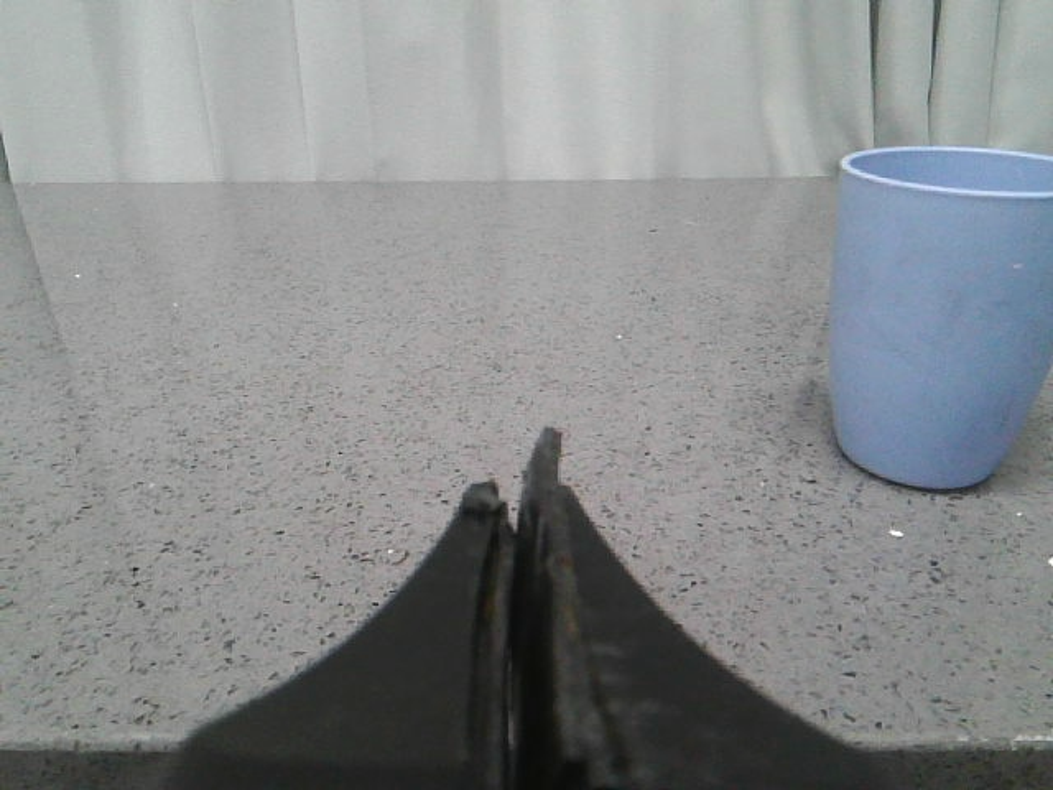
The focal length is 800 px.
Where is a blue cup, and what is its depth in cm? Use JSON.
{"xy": [941, 288], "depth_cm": 24.4}
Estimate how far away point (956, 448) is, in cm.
27.2
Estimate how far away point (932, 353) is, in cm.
25.5
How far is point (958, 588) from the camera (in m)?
0.234
